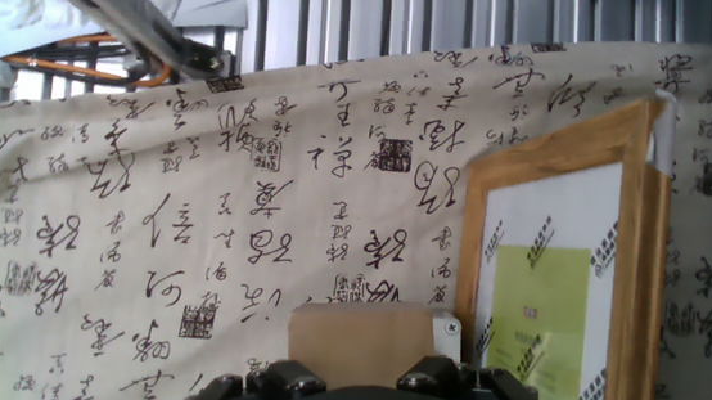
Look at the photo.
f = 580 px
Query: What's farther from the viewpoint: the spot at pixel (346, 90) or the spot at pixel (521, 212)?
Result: The spot at pixel (346, 90).
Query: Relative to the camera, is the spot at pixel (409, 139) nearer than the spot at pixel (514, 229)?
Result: No.
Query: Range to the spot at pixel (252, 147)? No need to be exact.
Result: 549 mm.
